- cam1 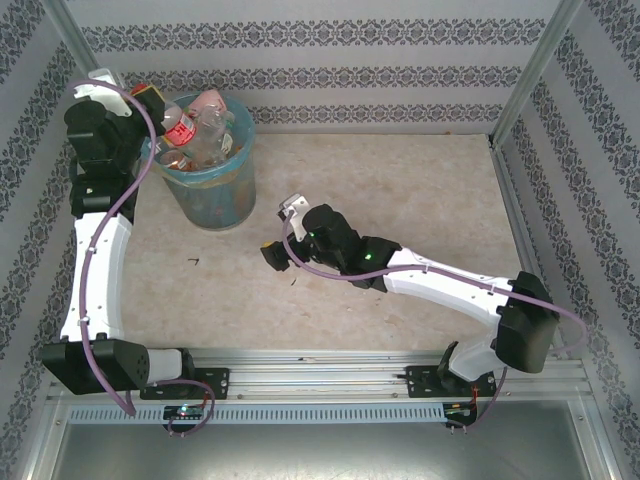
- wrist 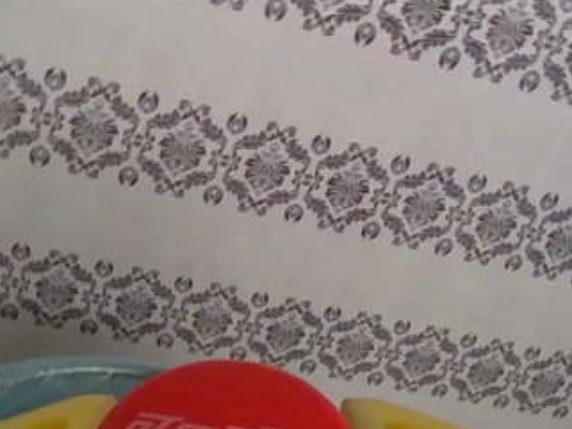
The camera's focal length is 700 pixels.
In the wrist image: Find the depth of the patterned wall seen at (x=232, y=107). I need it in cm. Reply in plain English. Its depth is about 45.4 cm.
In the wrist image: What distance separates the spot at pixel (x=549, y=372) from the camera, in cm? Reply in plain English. Somewhere near 62.1 cm.
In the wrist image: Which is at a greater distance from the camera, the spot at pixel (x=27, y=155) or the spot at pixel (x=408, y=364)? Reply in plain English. The spot at pixel (x=408, y=364) is more distant.
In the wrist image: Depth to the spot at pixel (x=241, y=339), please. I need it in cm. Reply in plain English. The camera is 55.5 cm from the spot at pixel (x=241, y=339).
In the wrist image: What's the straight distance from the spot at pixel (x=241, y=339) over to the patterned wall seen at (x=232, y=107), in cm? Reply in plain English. Looks like 19.5 cm.
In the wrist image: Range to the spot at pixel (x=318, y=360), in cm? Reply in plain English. 57.8 cm or so.
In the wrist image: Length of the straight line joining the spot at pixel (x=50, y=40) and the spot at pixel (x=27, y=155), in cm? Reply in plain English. Somewhere around 8.1 cm.
